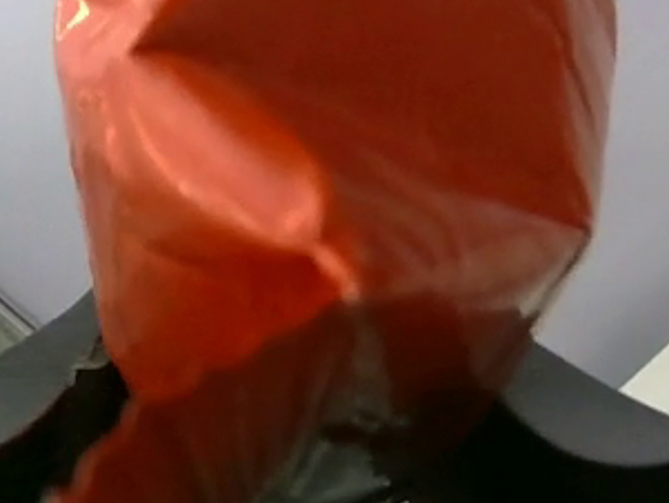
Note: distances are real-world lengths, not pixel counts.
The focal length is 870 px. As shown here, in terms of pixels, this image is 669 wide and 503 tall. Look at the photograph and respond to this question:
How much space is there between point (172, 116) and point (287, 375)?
0.024m

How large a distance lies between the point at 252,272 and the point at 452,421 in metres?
0.028

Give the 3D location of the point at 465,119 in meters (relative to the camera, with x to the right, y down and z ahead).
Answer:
(0.012, -0.012, 0.080)

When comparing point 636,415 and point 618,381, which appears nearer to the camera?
point 636,415

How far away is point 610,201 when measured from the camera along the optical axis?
77.6 cm

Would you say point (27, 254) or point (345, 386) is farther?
point (27, 254)

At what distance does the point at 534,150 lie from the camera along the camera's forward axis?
0.083 metres

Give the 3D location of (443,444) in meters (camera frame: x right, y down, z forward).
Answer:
(0.011, 0.019, 0.091)

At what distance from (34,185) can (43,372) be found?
73.3 centimetres

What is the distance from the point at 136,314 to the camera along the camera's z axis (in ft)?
0.261

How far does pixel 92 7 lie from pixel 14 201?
0.752 metres

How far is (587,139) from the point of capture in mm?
88

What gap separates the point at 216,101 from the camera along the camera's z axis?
73 mm

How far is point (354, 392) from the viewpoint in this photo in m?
0.079

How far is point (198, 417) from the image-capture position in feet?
0.255

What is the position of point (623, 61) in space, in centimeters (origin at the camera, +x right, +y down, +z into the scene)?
(24.5, -16.2, 73.8)

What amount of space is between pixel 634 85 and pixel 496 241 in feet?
2.367

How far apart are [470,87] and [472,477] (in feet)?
0.112

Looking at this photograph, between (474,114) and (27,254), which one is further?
(27,254)

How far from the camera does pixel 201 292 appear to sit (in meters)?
0.075

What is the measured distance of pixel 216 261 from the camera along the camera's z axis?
74 millimetres
